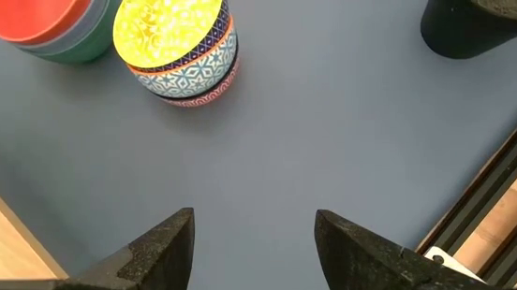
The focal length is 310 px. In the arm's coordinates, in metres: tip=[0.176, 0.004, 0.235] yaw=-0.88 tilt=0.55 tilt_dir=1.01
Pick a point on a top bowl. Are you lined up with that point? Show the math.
Top bowl: pixel (28, 22)
Going straight down, the gripper lands at: (278, 221)
Error right in the picture ~ -0.286 m
Error up in the picture ~ 0.231 m
Picture right, in the arm's axes = (cos(yaw), sin(yaw)) = (cos(-0.88), sin(-0.88)) = (0.637, -0.771)
Picture up, in the arm's axes = (-sin(yaw), cos(yaw)) = (0.771, 0.637)
Move = error right * picture right + error up * picture up = -0.286 * (0.637, -0.771) + 0.231 * (0.771, 0.637) = (-0.004, 0.368) m
Goal = tip + move = (0.176, 0.004) + (-0.004, 0.368) = (0.172, 0.372) m
Distance to move = sqrt((-0.004)**2 + 0.368**2) = 0.368 m
Lined up (within 0.02 m)? 0.368 >= 0.02, so no
